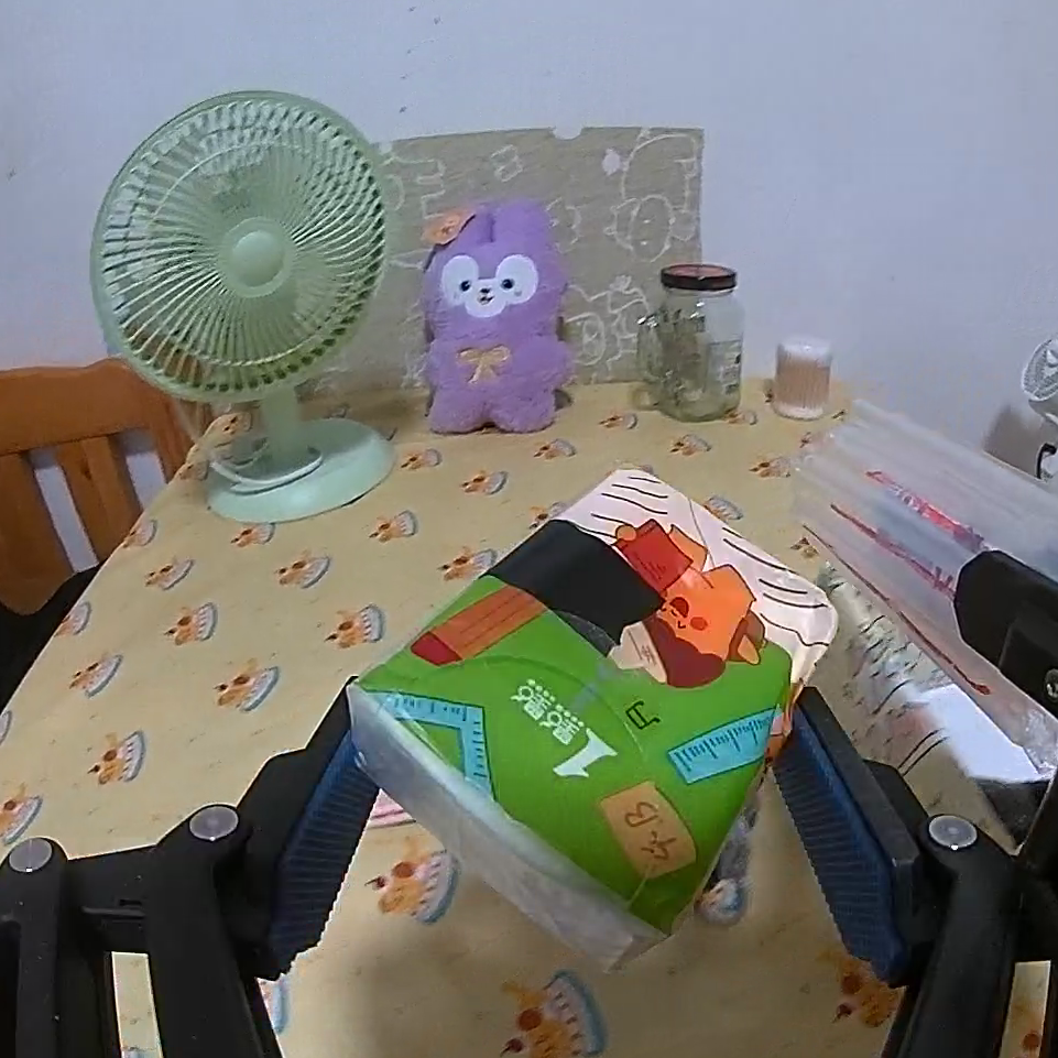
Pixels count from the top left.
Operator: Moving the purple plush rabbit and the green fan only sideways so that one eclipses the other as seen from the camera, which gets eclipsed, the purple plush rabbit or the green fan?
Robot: the purple plush rabbit
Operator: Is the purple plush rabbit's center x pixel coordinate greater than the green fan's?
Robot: yes
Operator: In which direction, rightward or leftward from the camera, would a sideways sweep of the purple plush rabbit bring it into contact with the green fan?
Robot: leftward
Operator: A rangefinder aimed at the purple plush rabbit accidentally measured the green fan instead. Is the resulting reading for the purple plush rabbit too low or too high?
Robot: too low
